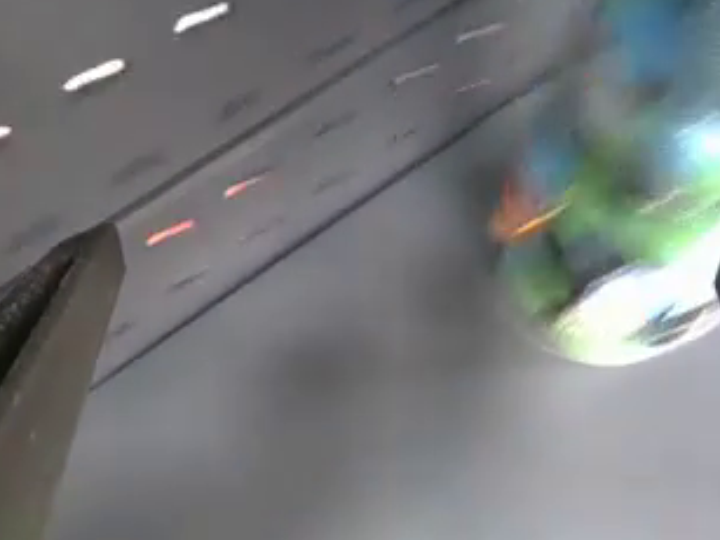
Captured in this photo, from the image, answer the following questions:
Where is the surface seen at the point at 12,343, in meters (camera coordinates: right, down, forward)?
(-0.044, 0.009, 0.097)

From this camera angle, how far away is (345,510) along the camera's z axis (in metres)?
0.187

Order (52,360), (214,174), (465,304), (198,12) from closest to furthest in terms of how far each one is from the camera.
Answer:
(52,360) < (198,12) < (214,174) < (465,304)

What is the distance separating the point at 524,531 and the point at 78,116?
0.137m

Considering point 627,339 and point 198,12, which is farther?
point 627,339

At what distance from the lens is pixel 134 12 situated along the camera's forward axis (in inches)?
5.17

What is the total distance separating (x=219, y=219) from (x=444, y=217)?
7.1 cm

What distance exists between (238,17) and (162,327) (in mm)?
89

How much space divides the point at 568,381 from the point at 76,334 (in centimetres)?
13.8

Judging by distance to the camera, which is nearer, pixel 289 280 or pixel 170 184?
pixel 170 184

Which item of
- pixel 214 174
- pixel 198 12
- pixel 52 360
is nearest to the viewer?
pixel 52 360

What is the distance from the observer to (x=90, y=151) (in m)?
0.145

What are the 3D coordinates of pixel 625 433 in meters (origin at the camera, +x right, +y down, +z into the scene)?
(0.068, 0.042, 0.197)

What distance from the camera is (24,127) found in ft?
0.433

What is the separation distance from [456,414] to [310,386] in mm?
39

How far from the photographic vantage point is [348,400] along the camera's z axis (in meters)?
0.200

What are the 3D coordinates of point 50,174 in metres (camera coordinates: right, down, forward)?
(-0.058, -0.018, 0.143)

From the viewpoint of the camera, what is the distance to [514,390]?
20.3cm

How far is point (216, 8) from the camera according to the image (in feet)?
0.466

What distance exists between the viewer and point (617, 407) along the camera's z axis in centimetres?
20.0

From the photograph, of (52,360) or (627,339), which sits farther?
(627,339)

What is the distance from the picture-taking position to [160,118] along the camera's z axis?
0.152 meters
